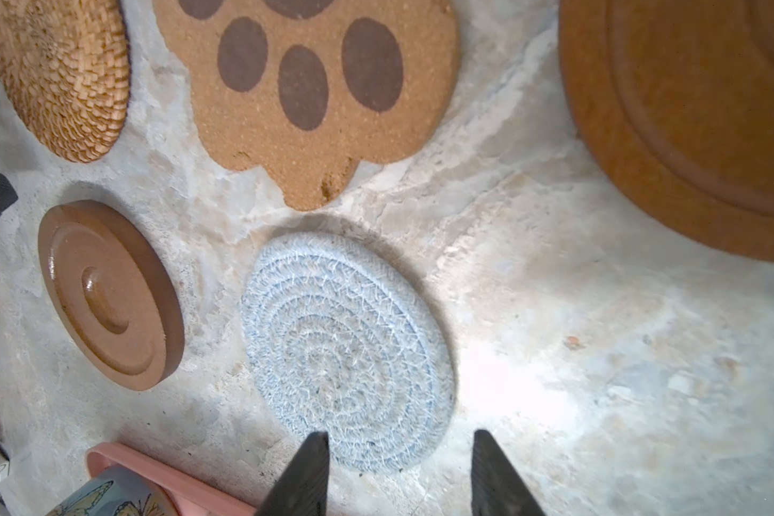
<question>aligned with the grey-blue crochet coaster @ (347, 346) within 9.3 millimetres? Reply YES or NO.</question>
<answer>NO</answer>
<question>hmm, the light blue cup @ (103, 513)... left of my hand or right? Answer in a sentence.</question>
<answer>To line up with the light blue cup @ (103, 513), the gripper must shift left.</answer>
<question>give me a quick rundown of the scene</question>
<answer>Several coaster-like pieces are spread over a pale marbled surface: a woven tan one, a cork one with dark ovals, two brown round ones and a light blue-grey coiled one. A pink tray with a printed bluish item pokes in at the bottom left. Two dark gripper fingers show at the bottom edge.</answer>
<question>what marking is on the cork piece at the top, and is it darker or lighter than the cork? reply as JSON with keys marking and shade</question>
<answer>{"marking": "paw-pad ovals", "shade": "darker"}</answer>
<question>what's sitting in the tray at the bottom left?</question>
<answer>a bluish item with a printed design</answer>
